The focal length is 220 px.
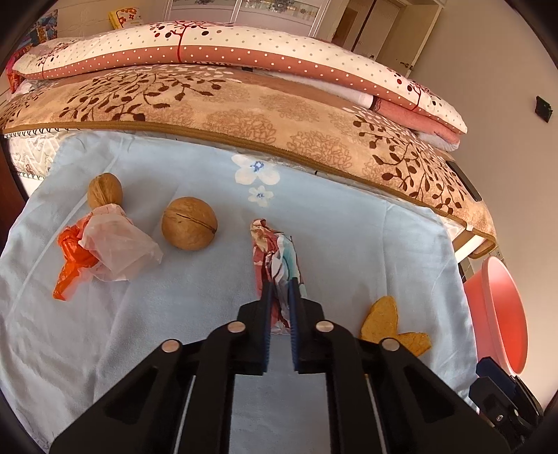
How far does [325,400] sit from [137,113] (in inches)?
15.83

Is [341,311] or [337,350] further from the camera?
[341,311]

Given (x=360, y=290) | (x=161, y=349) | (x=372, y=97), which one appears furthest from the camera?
(x=372, y=97)

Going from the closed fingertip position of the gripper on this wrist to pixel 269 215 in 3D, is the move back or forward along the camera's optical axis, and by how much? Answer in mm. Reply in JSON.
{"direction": "forward", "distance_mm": 50}

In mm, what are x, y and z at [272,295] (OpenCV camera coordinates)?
(-4, 35, 112)

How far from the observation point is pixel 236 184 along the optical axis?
18.6cm

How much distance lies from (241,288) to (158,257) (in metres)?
0.058

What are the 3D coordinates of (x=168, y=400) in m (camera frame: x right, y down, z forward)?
(-0.033, 0.050, 0.042)

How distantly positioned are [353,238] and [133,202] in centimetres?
19.8

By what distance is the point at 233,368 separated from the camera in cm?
6.3

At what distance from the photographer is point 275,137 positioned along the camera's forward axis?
28.6 cm

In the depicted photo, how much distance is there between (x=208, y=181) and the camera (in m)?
0.179

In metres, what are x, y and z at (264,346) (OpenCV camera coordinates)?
(-0.005, 0.043, 0.071)

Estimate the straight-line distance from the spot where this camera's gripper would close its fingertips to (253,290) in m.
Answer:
0.020

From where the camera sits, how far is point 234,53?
0.353 meters

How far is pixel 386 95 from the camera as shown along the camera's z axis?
16.40 inches

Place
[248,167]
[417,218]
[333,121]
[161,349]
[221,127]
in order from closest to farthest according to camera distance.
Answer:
[161,349] → [248,167] → [417,218] → [221,127] → [333,121]

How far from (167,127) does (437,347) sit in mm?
423

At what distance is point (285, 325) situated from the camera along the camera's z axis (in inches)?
4.74

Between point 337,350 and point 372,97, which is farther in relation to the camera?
point 372,97

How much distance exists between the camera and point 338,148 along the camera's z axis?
30.7 cm

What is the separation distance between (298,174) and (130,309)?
183 millimetres

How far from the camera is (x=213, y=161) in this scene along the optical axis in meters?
0.187

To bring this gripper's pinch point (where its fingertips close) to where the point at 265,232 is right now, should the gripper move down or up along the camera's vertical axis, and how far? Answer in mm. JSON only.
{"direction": "up", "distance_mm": 33}

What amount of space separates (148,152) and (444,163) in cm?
66.8

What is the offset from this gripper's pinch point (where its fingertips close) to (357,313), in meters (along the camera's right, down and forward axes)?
(0.061, 0.030, 0.021)

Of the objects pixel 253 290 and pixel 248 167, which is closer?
pixel 253 290
